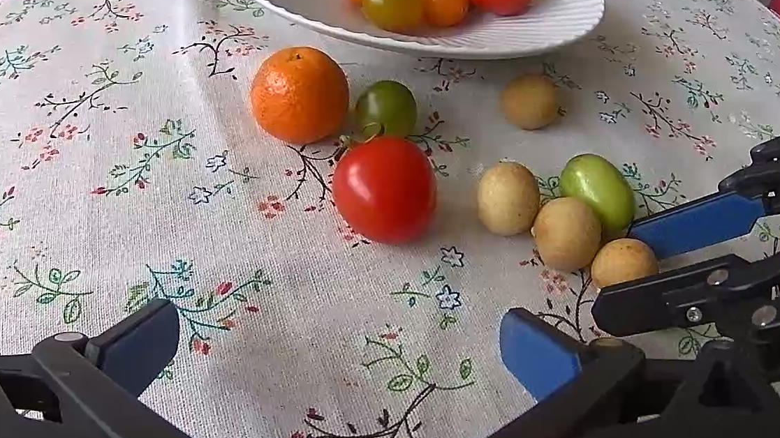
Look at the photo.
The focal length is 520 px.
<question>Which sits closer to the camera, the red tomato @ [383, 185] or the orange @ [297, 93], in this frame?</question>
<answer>The red tomato</answer>
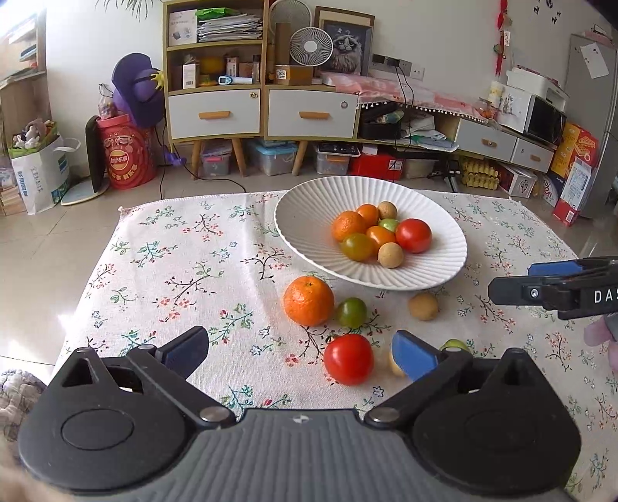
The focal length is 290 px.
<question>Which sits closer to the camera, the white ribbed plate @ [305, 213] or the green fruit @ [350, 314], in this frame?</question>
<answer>The green fruit</answer>
